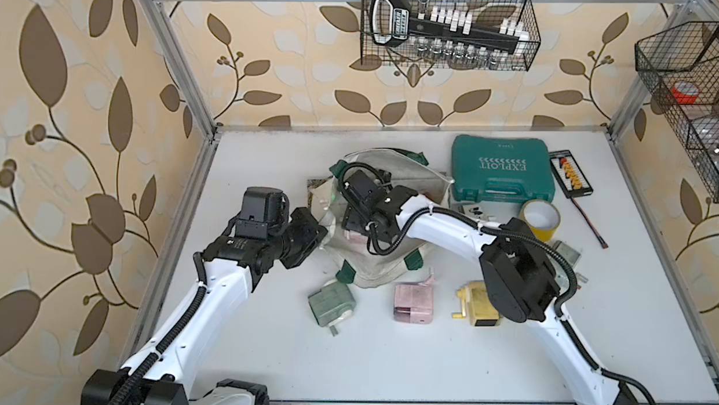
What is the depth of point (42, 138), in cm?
68.0
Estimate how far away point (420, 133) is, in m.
1.23
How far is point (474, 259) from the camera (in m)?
0.60
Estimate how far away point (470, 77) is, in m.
1.13
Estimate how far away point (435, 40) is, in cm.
88.6
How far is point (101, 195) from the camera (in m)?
0.82
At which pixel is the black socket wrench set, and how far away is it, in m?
(429, 32), 0.869 m
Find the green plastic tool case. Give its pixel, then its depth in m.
(489, 169), 1.067 m
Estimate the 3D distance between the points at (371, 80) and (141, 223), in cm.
64.4
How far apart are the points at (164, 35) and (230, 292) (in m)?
0.74
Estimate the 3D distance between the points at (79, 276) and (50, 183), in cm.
18.1
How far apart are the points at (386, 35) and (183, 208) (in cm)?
68.4
